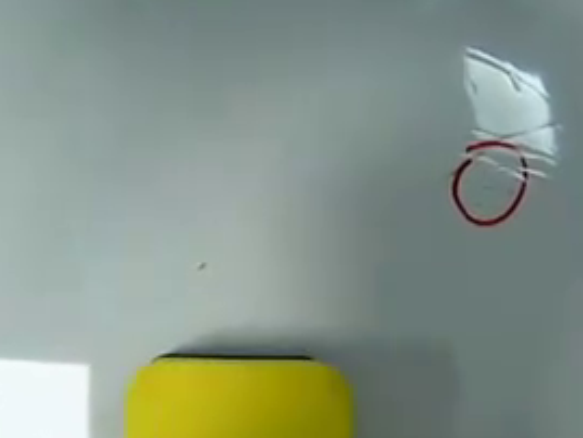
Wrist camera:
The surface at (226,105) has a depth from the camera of 13.2 centimetres.
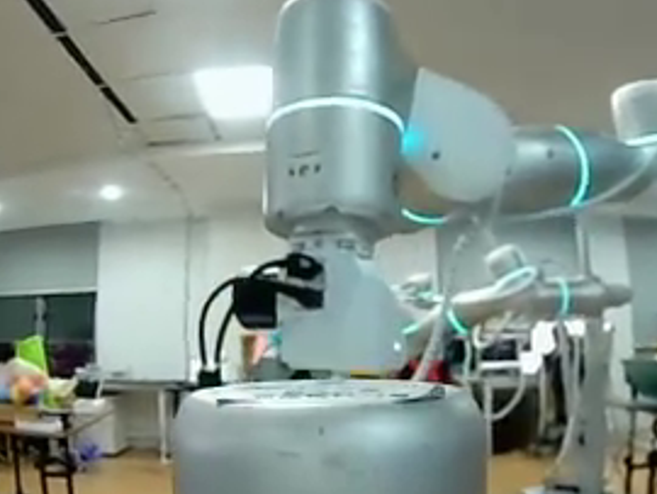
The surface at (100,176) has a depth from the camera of 409.1 centimetres.
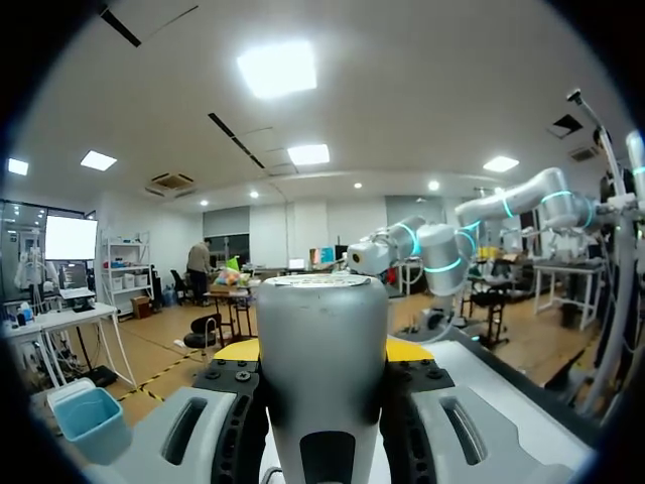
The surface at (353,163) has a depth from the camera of 349.7 centimetres.
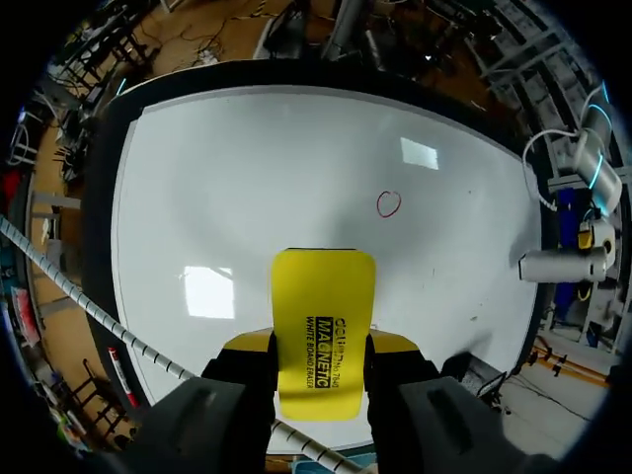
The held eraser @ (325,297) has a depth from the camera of 9.1 centimetres.
